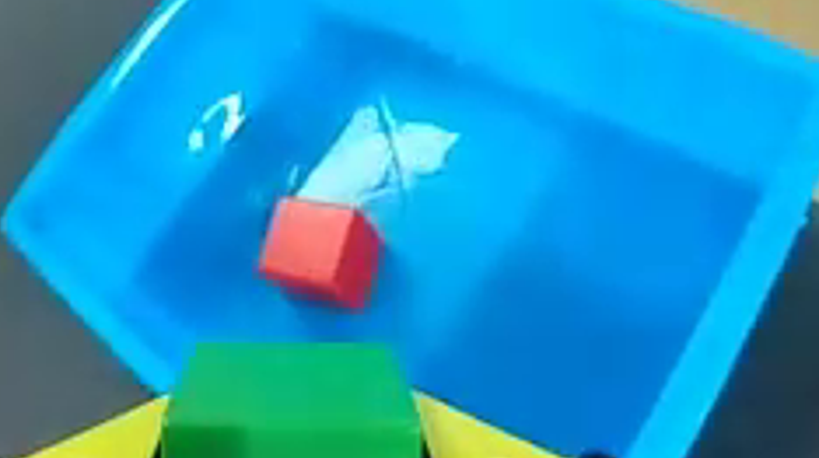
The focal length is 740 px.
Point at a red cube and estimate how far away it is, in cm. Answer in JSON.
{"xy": [320, 249], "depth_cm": 24.1}
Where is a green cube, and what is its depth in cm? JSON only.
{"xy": [288, 442], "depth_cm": 9.3}
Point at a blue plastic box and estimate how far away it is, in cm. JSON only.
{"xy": [586, 159], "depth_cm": 25.0}
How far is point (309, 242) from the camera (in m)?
0.243
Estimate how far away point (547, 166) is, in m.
0.255
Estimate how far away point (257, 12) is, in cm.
30.3
